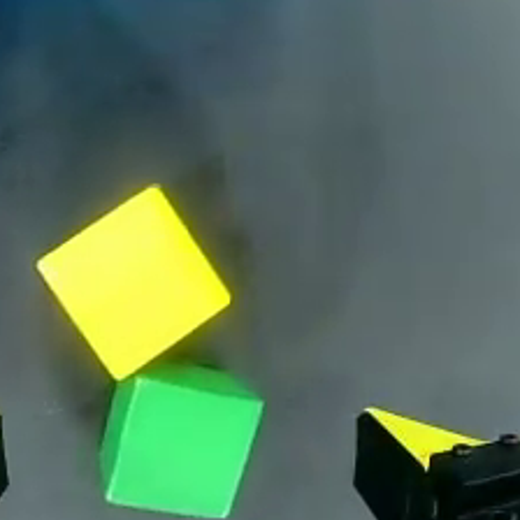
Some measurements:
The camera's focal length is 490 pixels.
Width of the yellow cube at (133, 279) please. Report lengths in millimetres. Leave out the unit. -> 29
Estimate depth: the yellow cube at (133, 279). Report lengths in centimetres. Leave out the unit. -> 9.7
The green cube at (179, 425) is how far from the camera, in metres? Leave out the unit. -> 0.098
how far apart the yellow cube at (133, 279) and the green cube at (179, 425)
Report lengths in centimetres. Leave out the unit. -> 3.2
